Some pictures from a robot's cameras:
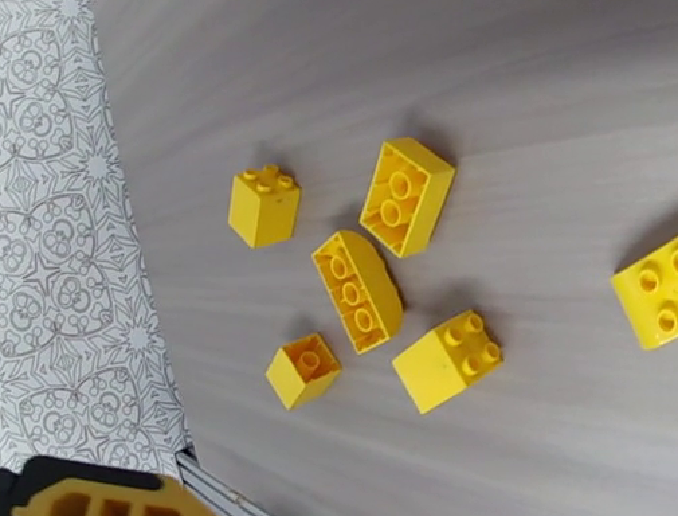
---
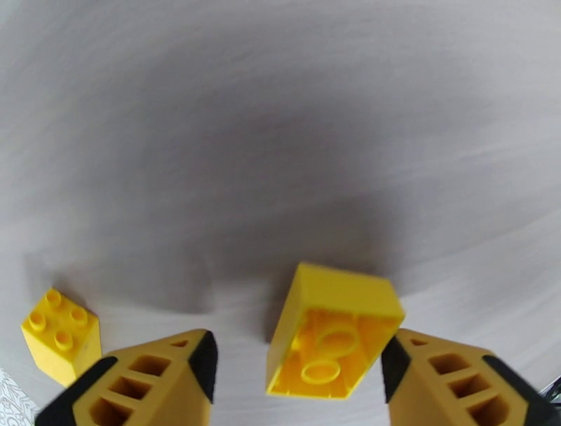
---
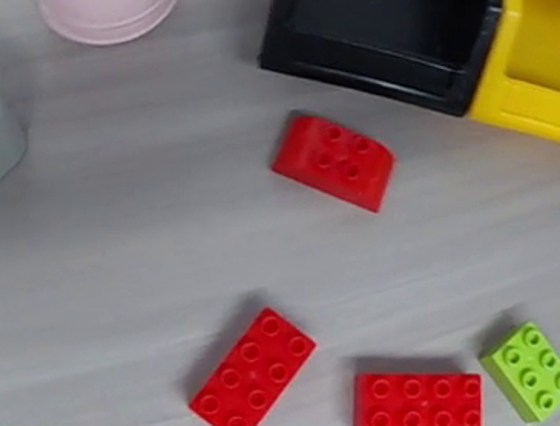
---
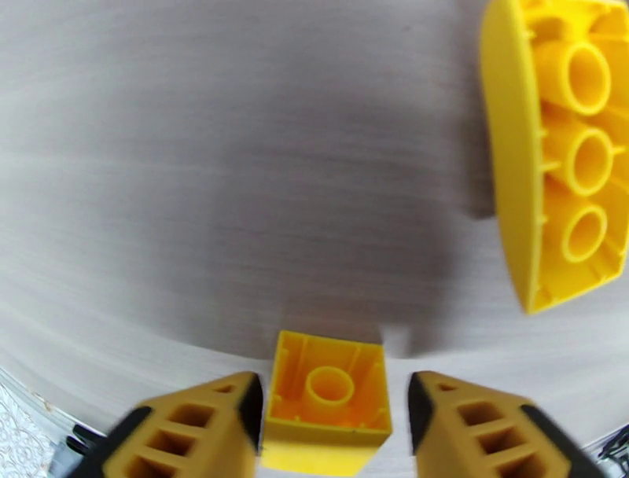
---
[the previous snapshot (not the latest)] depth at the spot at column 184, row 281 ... 32.9 cm
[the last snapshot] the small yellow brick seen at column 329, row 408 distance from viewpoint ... 7.4 cm
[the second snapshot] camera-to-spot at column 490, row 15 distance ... 6.3 cm
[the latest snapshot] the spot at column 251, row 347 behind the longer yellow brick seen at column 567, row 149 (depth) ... 5.3 cm
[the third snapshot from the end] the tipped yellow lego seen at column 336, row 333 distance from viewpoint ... 8.1 cm
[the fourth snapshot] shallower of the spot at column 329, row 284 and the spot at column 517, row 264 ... The spot at column 517, row 264
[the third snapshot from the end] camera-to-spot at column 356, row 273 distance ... 9.5 cm
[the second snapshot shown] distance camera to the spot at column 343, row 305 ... 7.6 cm
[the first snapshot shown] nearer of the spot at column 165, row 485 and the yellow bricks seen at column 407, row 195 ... The spot at column 165, row 485
